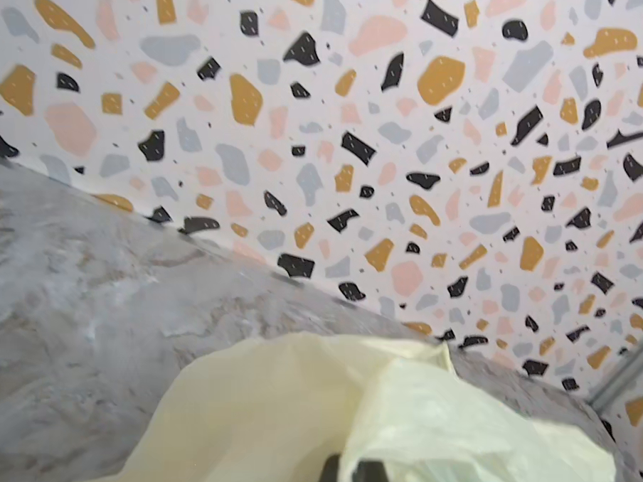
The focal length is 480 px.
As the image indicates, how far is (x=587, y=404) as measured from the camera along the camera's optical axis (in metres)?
0.930

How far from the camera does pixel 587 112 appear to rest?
2.119ft

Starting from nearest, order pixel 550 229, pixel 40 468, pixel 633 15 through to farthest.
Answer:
pixel 40 468
pixel 633 15
pixel 550 229

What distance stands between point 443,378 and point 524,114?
62.1 centimetres

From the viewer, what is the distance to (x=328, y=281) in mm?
749

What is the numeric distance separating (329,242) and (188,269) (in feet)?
0.693

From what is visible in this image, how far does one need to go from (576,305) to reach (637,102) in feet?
1.126

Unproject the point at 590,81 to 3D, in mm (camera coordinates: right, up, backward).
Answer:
(374, 206, -624)

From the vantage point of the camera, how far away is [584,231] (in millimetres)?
746

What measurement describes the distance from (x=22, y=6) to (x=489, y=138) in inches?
22.86

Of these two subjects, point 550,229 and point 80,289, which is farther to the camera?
point 550,229

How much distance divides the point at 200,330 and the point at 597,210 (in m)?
0.617

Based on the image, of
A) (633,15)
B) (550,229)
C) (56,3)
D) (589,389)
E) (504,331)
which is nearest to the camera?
(56,3)

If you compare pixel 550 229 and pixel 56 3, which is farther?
pixel 550 229

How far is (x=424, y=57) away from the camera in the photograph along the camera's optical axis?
59.3cm

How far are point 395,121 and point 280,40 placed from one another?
0.585 ft

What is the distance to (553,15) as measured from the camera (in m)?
0.577

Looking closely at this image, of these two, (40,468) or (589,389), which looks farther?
(589,389)

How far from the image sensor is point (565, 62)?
0.608 meters

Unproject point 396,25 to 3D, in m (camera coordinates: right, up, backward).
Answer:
(0.094, 0.247, -0.570)

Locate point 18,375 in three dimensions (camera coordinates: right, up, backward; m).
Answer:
(-0.234, -0.096, -0.398)

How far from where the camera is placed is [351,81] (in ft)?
1.969

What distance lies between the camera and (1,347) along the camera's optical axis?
0.409m
